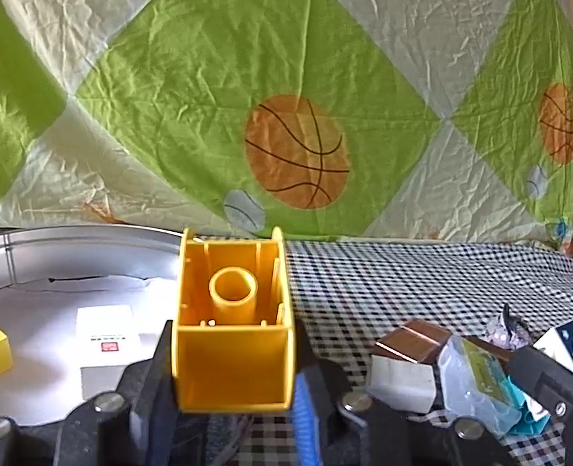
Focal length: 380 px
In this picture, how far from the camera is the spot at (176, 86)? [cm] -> 44.8 cm
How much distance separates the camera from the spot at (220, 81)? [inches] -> 18.0 in
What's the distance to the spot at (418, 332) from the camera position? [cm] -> 30.3 cm
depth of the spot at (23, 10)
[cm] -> 35.8 cm
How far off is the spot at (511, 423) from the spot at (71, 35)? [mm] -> 608 mm
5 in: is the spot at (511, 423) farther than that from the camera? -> Yes
